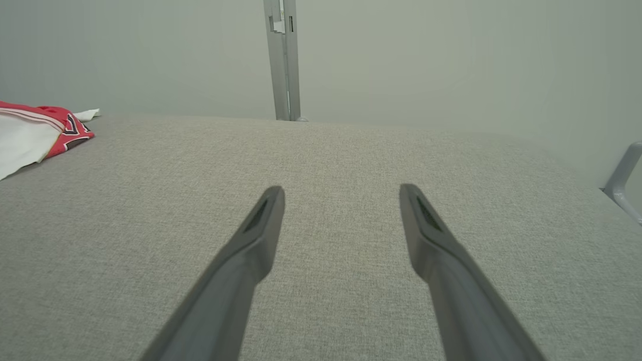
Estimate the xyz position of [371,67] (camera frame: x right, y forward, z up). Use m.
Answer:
(0.129, 0.732, 0.291)

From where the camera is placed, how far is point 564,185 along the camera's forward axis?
343mm

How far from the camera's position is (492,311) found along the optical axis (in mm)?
62

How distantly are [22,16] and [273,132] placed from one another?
2.950 feet

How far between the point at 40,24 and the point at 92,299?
0.967 metres

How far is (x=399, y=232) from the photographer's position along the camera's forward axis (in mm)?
267

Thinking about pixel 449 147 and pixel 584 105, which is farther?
pixel 584 105

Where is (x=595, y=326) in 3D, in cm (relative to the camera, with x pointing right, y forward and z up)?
(19.8, 19.7, -10.6)

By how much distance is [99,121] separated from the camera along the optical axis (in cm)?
50.1

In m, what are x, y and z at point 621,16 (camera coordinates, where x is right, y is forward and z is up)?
(0.675, 0.581, 0.367)

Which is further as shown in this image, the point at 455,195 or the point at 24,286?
the point at 455,195

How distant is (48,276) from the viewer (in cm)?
23.3

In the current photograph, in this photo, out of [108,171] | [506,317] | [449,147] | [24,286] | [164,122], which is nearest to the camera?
[506,317]

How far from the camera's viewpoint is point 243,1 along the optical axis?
0.680 meters

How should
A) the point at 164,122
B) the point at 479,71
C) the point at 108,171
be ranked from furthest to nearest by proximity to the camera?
1. the point at 479,71
2. the point at 164,122
3. the point at 108,171

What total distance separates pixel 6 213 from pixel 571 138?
1.119 m

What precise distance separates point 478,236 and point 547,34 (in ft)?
2.151

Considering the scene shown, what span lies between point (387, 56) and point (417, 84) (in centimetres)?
10.9

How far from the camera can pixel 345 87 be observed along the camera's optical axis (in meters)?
0.772

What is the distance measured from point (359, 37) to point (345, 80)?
0.110 m

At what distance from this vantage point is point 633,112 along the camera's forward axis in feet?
2.262

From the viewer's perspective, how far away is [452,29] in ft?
2.152

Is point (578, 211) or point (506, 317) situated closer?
point (506, 317)
